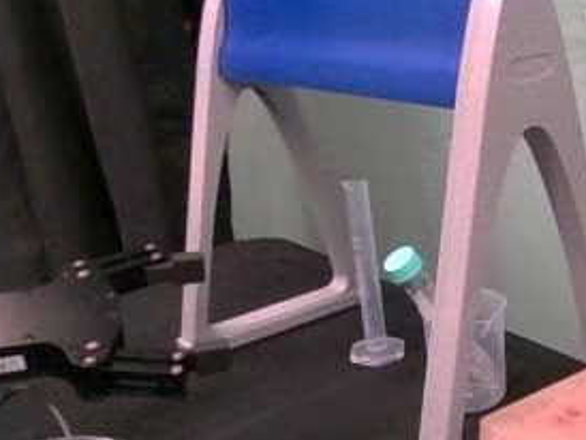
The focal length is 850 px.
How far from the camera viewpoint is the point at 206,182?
63.4 cm

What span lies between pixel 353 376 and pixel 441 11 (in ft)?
0.903

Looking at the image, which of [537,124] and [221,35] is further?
[221,35]

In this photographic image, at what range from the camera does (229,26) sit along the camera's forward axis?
0.616m

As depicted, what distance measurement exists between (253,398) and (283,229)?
904 mm

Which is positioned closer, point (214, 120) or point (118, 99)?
point (214, 120)

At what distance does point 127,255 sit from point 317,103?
80.7cm

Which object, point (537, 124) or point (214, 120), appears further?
point (214, 120)

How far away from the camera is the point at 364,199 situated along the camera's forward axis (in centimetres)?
59.4

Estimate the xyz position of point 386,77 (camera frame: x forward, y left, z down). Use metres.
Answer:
(0.459, -0.050, -0.075)

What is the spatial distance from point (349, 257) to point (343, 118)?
0.546 meters

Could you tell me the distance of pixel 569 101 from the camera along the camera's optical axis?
415 mm

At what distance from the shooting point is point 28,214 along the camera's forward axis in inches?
47.15

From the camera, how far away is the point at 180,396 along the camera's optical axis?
432 millimetres

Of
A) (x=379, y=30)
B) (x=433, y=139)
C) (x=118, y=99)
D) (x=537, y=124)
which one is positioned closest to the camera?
(x=537, y=124)

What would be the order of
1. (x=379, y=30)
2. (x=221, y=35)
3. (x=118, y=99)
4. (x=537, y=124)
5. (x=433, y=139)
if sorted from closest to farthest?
1. (x=537, y=124)
2. (x=379, y=30)
3. (x=221, y=35)
4. (x=118, y=99)
5. (x=433, y=139)

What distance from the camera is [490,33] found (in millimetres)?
382

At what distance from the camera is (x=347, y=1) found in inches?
19.37

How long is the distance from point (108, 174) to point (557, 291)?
20.72 inches

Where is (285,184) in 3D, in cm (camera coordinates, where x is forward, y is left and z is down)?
(144.5, 0.9, -5.7)

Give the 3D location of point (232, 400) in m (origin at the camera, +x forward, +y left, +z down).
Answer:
(0.589, 0.042, 0.126)

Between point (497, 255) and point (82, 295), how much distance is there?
650 mm

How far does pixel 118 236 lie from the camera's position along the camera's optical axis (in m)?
1.130
